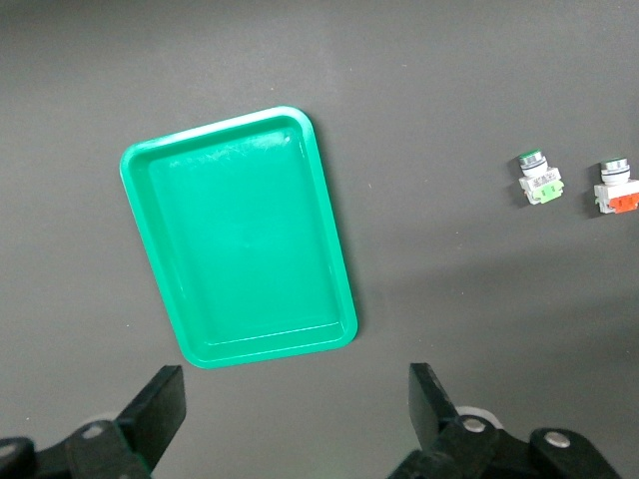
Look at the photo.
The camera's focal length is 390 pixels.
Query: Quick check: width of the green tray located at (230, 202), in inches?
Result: About 10.4 in, judging by the image.
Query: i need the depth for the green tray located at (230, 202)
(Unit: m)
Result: 0.534 m from the camera.
